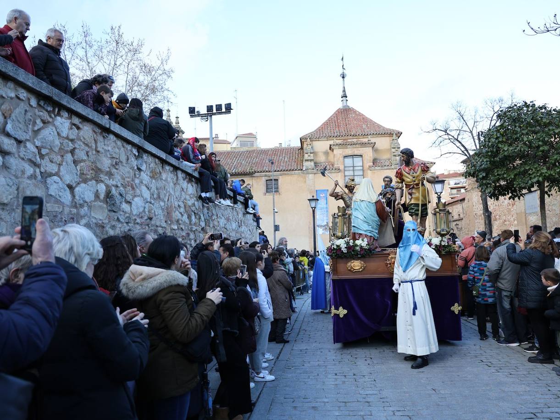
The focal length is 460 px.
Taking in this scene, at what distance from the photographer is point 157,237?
3367 mm

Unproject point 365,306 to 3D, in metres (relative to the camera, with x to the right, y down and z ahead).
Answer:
(1.48, 1.67, 7.94)

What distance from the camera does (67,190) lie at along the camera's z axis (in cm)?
518

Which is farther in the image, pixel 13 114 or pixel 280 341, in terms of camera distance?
pixel 280 341

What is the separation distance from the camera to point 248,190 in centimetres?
1780

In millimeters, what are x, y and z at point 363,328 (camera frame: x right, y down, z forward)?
(1446, 2035, 7877)

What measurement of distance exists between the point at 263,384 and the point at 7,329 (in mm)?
4661

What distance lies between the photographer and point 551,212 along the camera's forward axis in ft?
64.3

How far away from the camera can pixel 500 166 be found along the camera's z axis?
14.9 meters

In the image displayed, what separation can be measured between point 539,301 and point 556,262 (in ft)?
2.80

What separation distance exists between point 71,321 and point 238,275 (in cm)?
309

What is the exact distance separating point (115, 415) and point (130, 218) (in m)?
4.80

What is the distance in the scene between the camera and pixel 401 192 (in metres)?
8.42

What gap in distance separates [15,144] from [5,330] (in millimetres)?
3269

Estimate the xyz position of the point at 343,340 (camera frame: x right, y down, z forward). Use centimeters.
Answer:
(108, 222, 778)

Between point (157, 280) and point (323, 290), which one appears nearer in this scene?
point (157, 280)

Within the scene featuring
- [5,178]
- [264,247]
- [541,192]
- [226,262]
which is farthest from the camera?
[541,192]

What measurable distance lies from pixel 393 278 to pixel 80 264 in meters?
5.94

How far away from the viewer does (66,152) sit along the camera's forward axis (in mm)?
5234

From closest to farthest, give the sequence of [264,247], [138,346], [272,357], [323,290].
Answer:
[138,346]
[272,357]
[264,247]
[323,290]

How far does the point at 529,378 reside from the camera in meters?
5.73

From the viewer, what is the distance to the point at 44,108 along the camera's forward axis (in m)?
4.84

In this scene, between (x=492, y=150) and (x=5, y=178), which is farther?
(x=492, y=150)
